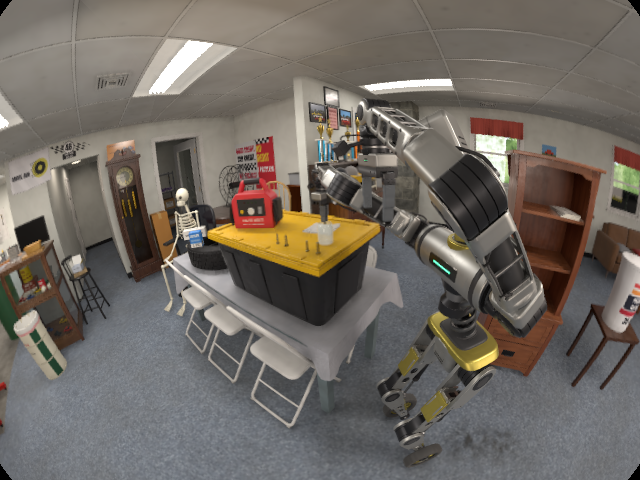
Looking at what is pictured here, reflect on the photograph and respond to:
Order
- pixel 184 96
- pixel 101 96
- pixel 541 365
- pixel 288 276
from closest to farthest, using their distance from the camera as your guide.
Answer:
pixel 288 276 → pixel 541 365 → pixel 101 96 → pixel 184 96

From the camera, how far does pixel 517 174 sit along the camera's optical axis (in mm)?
928

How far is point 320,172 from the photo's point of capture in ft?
2.658

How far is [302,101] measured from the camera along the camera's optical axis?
2.200 m

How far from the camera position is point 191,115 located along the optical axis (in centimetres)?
305.7

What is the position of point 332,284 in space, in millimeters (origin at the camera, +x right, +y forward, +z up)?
(53, 995, -190)

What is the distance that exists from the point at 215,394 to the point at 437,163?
71.14 inches

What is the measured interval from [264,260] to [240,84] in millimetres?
2222

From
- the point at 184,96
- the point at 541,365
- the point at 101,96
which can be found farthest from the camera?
the point at 184,96

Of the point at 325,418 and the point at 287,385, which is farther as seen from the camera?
the point at 287,385

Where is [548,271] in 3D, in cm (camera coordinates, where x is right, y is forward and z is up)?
(168.8, 114.4, -23.3)

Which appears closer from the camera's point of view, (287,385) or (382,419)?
(382,419)

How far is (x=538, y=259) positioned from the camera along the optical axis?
1.023 m

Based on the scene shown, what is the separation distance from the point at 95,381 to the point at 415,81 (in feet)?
15.295

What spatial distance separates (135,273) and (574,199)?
4882mm

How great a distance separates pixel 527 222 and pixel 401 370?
133.5 centimetres

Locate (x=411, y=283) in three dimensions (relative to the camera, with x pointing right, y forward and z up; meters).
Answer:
(1.051, 2.535, -0.500)

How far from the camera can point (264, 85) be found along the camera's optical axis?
2.317 metres

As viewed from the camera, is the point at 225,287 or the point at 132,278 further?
the point at 132,278

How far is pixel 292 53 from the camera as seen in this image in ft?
4.966

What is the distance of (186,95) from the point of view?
6.746 ft

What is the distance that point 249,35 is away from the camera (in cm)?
110.8

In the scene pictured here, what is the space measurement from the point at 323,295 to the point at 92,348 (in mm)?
2610
